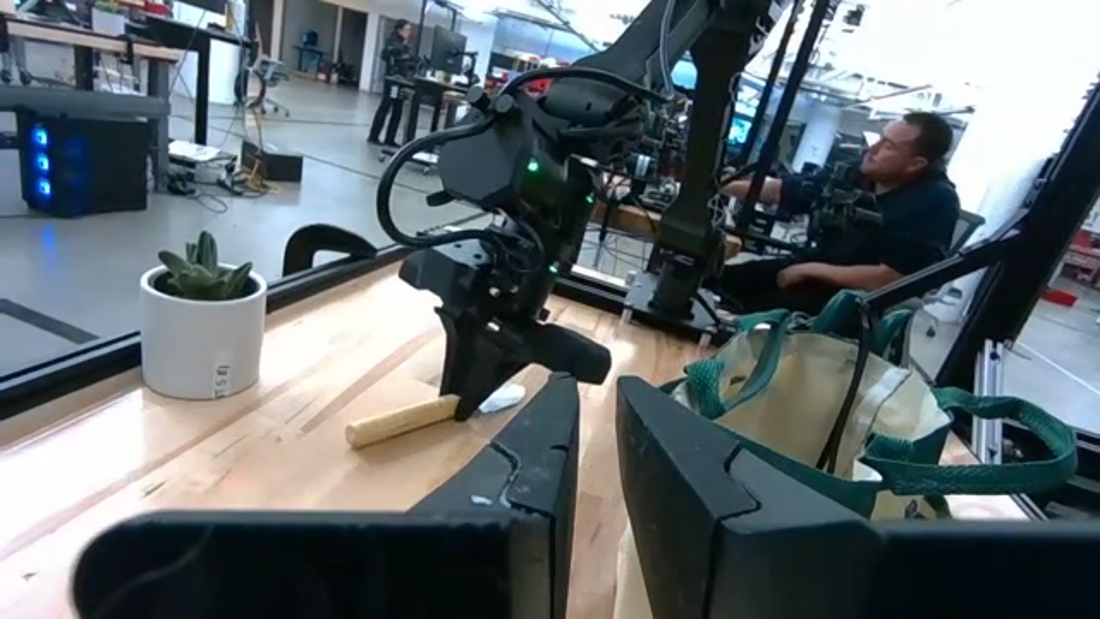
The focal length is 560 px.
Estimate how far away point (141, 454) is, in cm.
32.7
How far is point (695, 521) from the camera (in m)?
0.068
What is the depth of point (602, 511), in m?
0.373
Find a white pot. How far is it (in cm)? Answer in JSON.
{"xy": [200, 334], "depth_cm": 37.6}
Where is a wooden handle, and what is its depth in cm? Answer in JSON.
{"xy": [375, 429], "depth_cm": 38.5}
